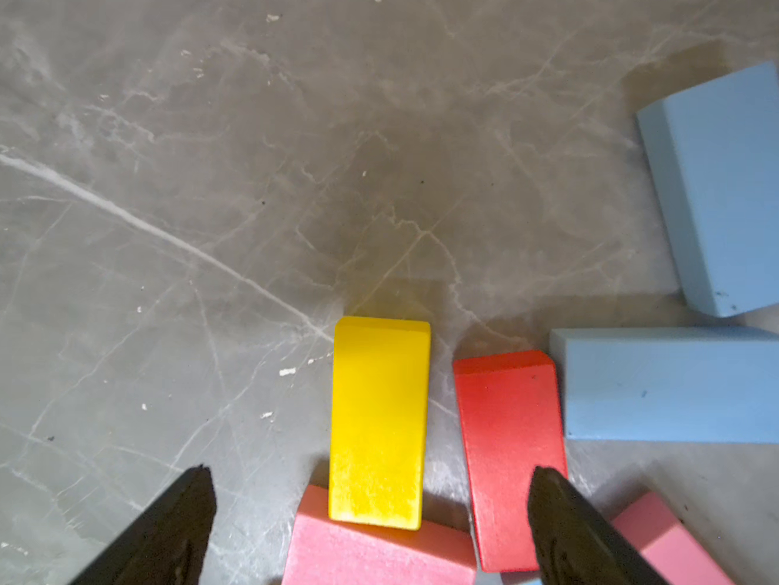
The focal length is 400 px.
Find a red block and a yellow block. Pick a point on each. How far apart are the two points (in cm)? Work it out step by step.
Red block: at (506, 458), depth: about 12.5 cm
Yellow block: at (379, 421), depth: about 13.0 cm
Difference in the image plane: about 4.0 cm
Depth difference = 13.0 - 12.5 = 0.5 cm
Distance = sqrt(difference in the image plane^2 + depth difference^2) = sqrt(4.0^2 + 0.5^2) = 4.0 cm
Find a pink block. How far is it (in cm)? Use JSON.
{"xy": [379, 569], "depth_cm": 13.3}
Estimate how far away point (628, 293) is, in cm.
13.2
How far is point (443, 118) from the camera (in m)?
0.14
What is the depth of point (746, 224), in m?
0.11
